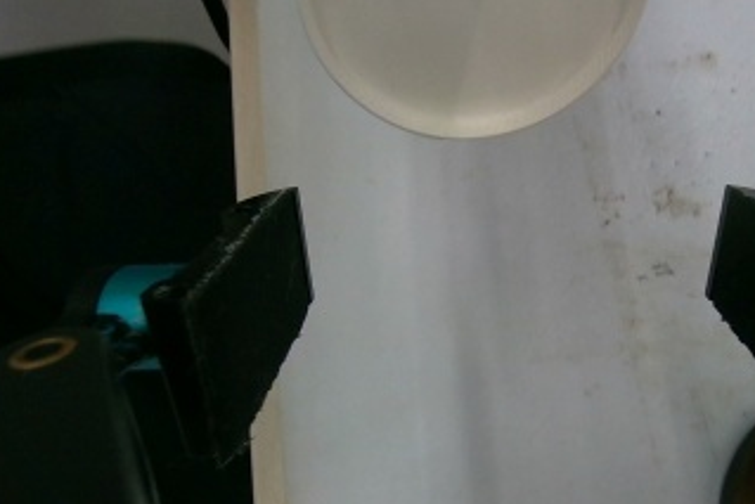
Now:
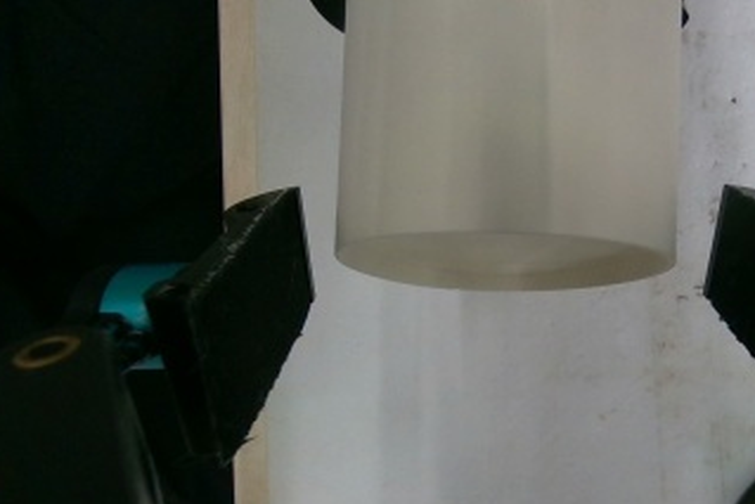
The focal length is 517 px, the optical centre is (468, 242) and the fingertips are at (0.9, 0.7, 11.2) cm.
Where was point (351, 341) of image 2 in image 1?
[352, 341]
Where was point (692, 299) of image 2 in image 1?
[652, 278]
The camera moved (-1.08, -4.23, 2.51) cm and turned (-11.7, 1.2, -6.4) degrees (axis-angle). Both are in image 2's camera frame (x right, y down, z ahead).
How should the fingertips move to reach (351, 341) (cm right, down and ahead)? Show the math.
Match in image 1: (352, 341)
Lens distortion: small
Corrected for the turn = (352, 341) rotated by (11.7, -1.2, 6.4) degrees = (338, 221)
Parallax in y = 221 − 341 = -120 px
Pixels from centre = 221 − 242 = -21 px
Depth = (focal length × move down − pixels from centre × move ahead) / parallax = (517 × (-4.23) − (-21) × 2.51) / (-120) = (-2186.91 − (-52.71)) / (-120) = -2134.2 / (-120) = 17.8 cm
Right of the camera = (x − centre x) × depth / focal length = (351 − 468) × 17.8 / 517 = -4.0 cm
Down from the camera = (y − centre y) × depth / focal length = (341 − 242) × 17.8 / 517 = 3.4 cm
Offset = (right, down, depth) − fingertips = (-4.0, 3.4, 17.8) − (0.9, 0.7, 11.2) = (-4.9, 2.7, 6.6) cm
Between the fingers? no
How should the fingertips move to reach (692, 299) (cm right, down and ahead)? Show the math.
Match in image 1: (652, 278)
Lens distortion: small
Corrected for the turn = (652, 278) rotated by (11.7, -1.2, 6.4) degrees = (641, 192)
Parallax in y = 192 − 299 = -107 px
Pixels from centre = 192 − 242 = -50 px
Depth = (focal length × move down − pixels from centre × move ahead) / parallax = (517 × (-4.23) − (-50) × 2.51) / (-107) = (-2186.91 − (-125.5)) / (-107) = -2061.41 / (-107) = 19.3 cm
Right of the camera = (x − centre x) × depth / focal length = (692 − 468) × 19.3 / 517 = 8.4 cm
Down from the camera = (y − centre y) × depth / focal length = (299 − 242) × 19.3 / 517 = 2.1 cm
Offset = (right, down, depth) − fingertips = (8.4, 2.1, 19.3) − (0.9, 0.7, 11.2) = (7.5, 1.4, 8.1) cm
Between the fingers? no
